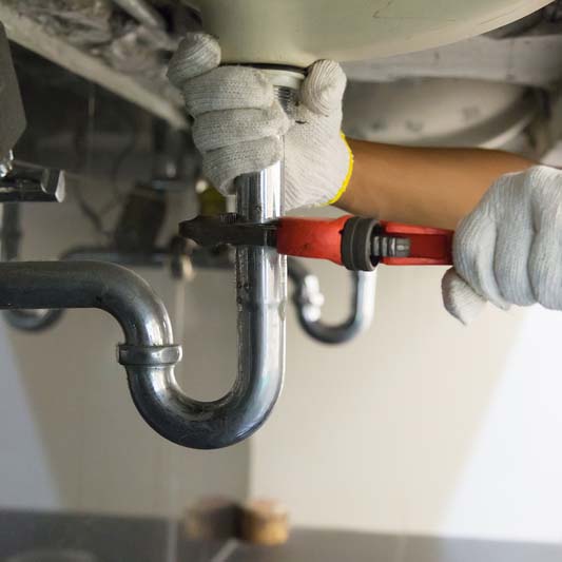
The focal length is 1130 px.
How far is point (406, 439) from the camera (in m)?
1.913
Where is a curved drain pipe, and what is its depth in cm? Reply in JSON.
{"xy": [315, 302], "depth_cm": 150.2}
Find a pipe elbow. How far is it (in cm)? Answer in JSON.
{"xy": [194, 412], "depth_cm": 81.5}
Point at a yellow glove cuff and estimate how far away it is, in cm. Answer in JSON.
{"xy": [347, 175], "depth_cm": 96.2}
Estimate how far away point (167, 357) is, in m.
0.810
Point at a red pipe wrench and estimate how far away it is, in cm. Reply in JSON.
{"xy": [329, 238], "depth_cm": 78.1}
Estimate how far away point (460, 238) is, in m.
0.749
